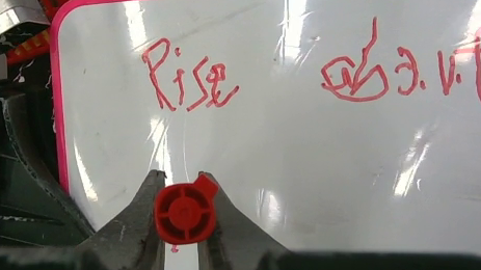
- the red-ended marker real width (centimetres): 1.4
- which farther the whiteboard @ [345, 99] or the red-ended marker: whiteboard
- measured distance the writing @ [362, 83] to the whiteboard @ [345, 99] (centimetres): 1.2
